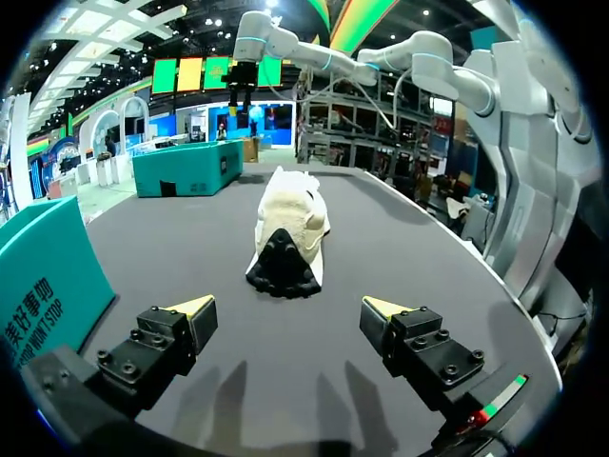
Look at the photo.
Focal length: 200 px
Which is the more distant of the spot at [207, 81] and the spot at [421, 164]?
the spot at [207, 81]
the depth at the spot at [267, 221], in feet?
0.6 feet
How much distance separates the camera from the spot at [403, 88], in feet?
6.2 feet
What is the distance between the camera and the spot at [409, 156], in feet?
8.2 feet
